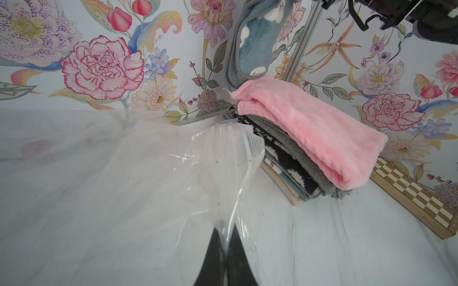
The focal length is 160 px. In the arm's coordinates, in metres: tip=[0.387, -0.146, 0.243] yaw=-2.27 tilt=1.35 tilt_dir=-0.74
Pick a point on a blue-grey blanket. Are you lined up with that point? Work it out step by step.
Blue-grey blanket: pixel (255, 49)
Spot straight below the gripper: below the image
Gap right in the image ~ 0.063 m
Gap up in the image ~ 0.381 m
Image right, in the arm's axes = (cos(yaw), sin(yaw)) = (cos(-2.27), sin(-2.27)) = (-0.644, -0.765)
Image up, in the arm's axes = (-sin(yaw), cos(yaw)) = (0.765, -0.644)
Move = gap right * image right + gap up * image up = 0.063 * (-0.644, -0.765) + 0.381 * (0.765, -0.644) = (0.251, -0.294) m
Target = tip + move = (0.387, -0.146) + (0.251, -0.294) = (0.638, -0.440) m
Distance to move = sqrt(0.251**2 + (-0.294)**2) = 0.387 m
Lined up (within 0.02 m)? 0.387 >= 0.02, so no
